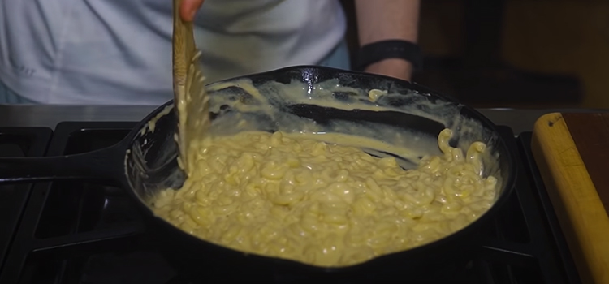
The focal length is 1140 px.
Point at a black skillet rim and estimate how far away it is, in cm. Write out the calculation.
Location: (374, 260)
Edges: (124, 172), (514, 175)
Span in pixels = √((514 - 124)² + (175 - 172)²) = 390 px
True span ≈ 28.1 cm
Distance = focal length × true span / span in pixels = 1140 × 28.1 / 390 = 82.1 cm
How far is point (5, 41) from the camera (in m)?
1.172
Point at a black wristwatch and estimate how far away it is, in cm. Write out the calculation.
Location: (389, 53)
Edges: (357, 54), (421, 51)
Span in pixels = √((421 - 357)² + (54 - 51)²) = 64 px
True span ≈ 6.6 cm
Distance = focal length × true span / span in pixels = 1140 × 6.6 / 64 = 117.6 cm
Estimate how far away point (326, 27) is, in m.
1.203
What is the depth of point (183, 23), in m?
0.893
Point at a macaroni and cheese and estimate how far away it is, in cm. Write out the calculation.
Location: (325, 197)
Edges: (157, 197), (493, 200)
Span in pixels = √((493 - 157)² + (200 - 197)²) = 336 px
True span ≈ 26.1 cm
Distance = focal length × true span / span in pixels = 1140 × 26.1 / 336 = 88.6 cm
